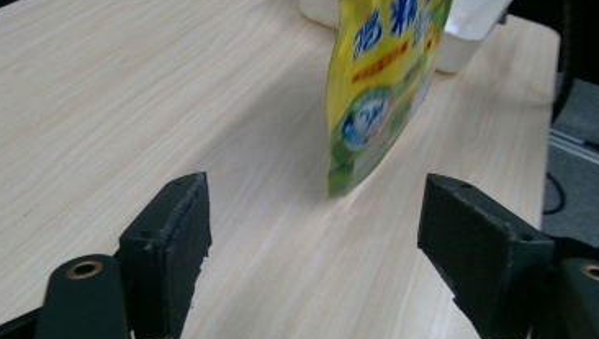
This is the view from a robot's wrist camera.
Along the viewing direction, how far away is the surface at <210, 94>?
Approximately 34.9 centimeters.
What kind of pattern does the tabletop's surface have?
The tabletop has a pale, streaky wood-grain pattern.
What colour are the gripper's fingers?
The gripper's fingers are black.
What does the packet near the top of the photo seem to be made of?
It seems to be made of thin, flexible plastic.
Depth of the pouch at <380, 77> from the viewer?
Roughly 20.1 centimeters from the viewpoint.
